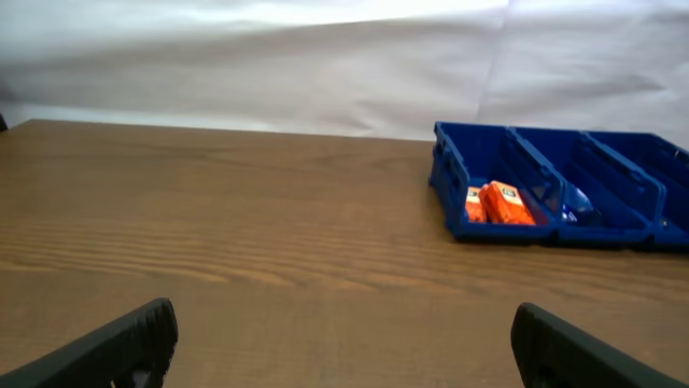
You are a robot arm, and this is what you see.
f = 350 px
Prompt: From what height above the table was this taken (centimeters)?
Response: 24

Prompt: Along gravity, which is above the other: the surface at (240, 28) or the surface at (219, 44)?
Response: surface at (240, 28)

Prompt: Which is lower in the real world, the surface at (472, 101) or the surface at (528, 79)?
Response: surface at (472, 101)

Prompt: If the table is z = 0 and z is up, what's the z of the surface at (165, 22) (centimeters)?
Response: 17

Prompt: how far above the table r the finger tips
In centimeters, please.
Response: 16

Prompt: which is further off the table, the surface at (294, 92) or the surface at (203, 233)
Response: surface at (294, 92)

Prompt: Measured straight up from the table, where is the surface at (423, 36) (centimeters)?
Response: 17

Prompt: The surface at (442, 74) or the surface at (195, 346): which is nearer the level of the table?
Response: surface at (195, 346)

